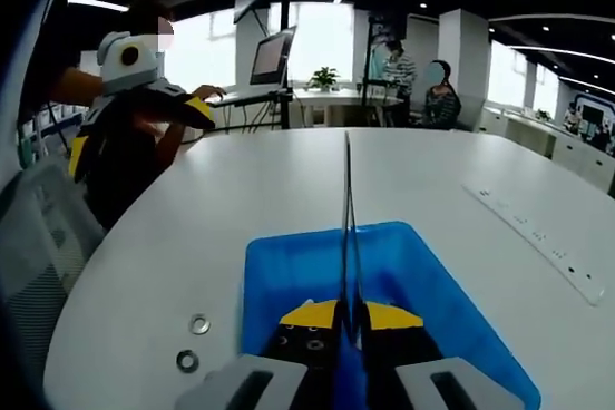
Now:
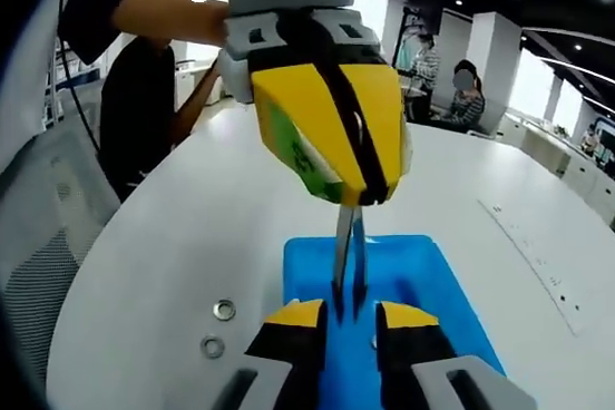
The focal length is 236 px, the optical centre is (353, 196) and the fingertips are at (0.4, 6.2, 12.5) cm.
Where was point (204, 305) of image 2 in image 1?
[180, 321]
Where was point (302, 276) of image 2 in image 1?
[273, 281]
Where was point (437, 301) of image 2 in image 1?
[422, 292]
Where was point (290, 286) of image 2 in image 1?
[254, 289]
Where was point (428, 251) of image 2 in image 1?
[406, 238]
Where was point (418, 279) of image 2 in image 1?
[398, 270]
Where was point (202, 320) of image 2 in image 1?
[179, 335]
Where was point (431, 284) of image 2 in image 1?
[413, 274]
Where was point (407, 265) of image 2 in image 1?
[386, 256]
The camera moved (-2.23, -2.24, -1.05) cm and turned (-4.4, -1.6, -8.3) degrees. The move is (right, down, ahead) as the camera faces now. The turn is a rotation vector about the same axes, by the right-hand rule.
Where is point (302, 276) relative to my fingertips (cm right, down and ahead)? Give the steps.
Same point in image 1: (273, 281)
Lens distortion: too large to triangulate
Depth by eye ≈ 17.9 cm
Right of the camera ≈ -4.1 cm
Down from the camera ≈ 6.5 cm
From the fingertips = (right, down, depth) − fingertips = (-4.1, 6.5, 17.9) − (0.4, 6.2, 12.5) = (-4.5, 0.3, 5.4) cm
Between the fingers? no
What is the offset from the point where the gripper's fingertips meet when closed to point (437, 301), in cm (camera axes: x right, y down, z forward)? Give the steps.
Same point in image 1: (422, 292)
Lens distortion: too large to triangulate
Depth by eye ≈ 16.8 cm
Right of the camera ≈ 6.7 cm
Down from the camera ≈ 8.5 cm
From the fingertips = (right, down, depth) − fingertips = (6.7, 8.5, 16.8) − (0.4, 6.2, 12.5) = (6.3, 2.3, 4.3) cm
Between the fingers? no
